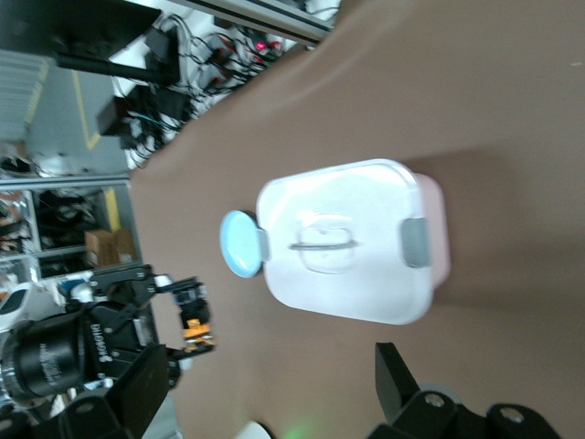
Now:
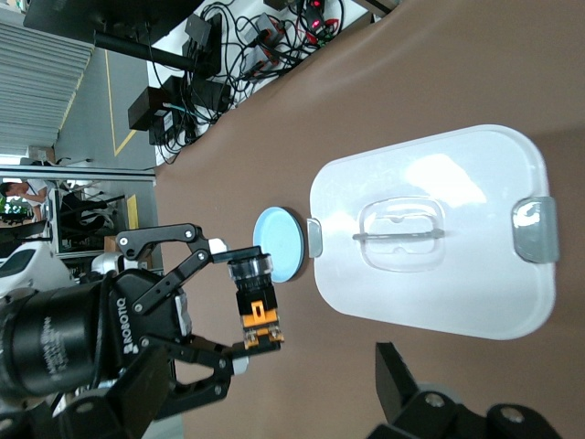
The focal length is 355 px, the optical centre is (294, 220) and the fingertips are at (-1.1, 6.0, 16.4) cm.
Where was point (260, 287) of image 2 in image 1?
[195, 308]
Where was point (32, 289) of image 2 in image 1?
[29, 320]
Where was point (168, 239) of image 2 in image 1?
[126, 279]
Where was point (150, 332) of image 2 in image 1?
[118, 346]
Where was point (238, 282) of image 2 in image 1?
[181, 305]
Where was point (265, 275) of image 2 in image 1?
[199, 300]
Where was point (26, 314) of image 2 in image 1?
[27, 342]
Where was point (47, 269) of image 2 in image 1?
[38, 302]
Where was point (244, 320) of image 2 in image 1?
[185, 333]
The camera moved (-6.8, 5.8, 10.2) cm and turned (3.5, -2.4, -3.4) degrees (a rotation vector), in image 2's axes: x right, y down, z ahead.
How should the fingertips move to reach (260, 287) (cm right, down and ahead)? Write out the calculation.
In image 1: (195, 308)
Lens distortion: small
Corrected for the turn = (195, 308) rotated by (-3.5, 2.4, 3.4) degrees = (204, 325)
Shift in x = 204 - 260 = -56 px
Pixels from centre = 204 - 294 = -90 px
Depth = (focal length · move right - pixels from centre · move ahead) / shift = (355 · (-6.8) - (-90) · 10.2) / (-56) = (-2414 - (-918)) / (-56) = -1496 / (-56) = 26.7 cm
Right of the camera = (x - centre x) · depth / focal length = (260 - 294) · 26.7 / 355 = -2.6 cm
Down from the camera = (y - centre y) · depth / focal length = (287 - 220) · 26.7 / 355 = 5.0 cm
From the fingertips = (right, down, depth) - fingertips = (-2.6, 5.0, 26.7) - (-1.1, 6.0, 16.4) = (-1.5, -1.0, 10.3) cm
Would the fingertips close on that exact spot? no
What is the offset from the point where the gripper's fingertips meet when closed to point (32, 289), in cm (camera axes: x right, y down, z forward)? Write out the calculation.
In image 1: (29, 320)
Lens distortion: small
Corrected for the turn = (29, 320) rotated by (-3.5, 2.4, 3.4) degrees = (41, 325)
Shift in y = 325 - 289 = 36 px
Pixels from centre = 325 - 220 = 105 px
Depth = (focal length · move down - pixels from centre · move ahead) / shift = (355 · 5.8 - 105 · 10.2) / 36 = (2059 - 1071) / 36 = 988 / 36 = 27.4 cm
Right of the camera ≈ -20.5 cm
Down from the camera ≈ 5.4 cm
From the fingertips = (right, down, depth) - fingertips = (-20.5, 5.4, 27.4) - (-1.1, 6.0, 16.4) = (-19.4, -0.6, 11.0) cm
Would the fingertips close on that exact spot? no
